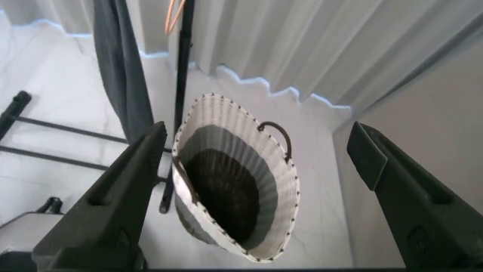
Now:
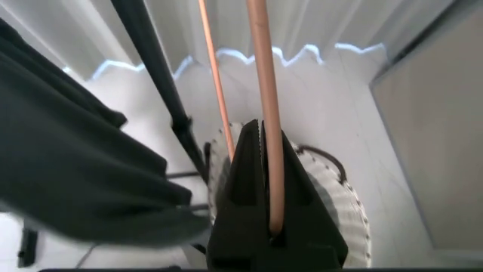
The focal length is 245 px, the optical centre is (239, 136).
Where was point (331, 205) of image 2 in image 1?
[275, 192]
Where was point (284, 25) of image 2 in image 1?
[277, 61]
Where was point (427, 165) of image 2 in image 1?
[364, 203]
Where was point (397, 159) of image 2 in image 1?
[341, 197]
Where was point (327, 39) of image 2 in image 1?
[306, 87]
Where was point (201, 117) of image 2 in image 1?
[186, 109]
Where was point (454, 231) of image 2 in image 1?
[375, 263]
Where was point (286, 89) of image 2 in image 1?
[264, 113]
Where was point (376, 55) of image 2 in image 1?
[343, 113]
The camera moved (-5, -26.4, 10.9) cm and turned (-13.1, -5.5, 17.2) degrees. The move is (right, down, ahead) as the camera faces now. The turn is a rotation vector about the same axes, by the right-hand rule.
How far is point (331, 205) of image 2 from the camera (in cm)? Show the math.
Match in image 1: (275, 192)
Lens distortion: small
Without the rotation = (275, 192) rotated by (13.1, 5.5, -17.2) degrees = (305, 120)
Shift in y = 120 - 205 = -85 px
Pixels from centre = 120 - 136 = -16 px
Depth = (focal length · move down - pixels from centre · move ahead) / shift = (245 · (-26.4) - (-16) · 10.9) / (-85) = (-6468 - (-174.4)) / (-85) = -6293.6 / (-85) = 74.0 cm
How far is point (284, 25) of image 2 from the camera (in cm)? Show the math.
Match in image 1: (277, 61)
Lens distortion: small
Without the rotation = (277, 61) rotated by (13.1, 5.5, -17.2) degrees = (271, -20)
Shift in y = -20 - 25 = -45 px
Pixels from centre = -20 - 136 = -156 px
Depth = (focal length · move down - pixels from centre · move ahead) / shift = (245 · (-26.4) - (-156) · 10.9) / (-45) = (-6468 - (-1700.4)) / (-45) = -4767.6 / (-45) = 105.9 cm
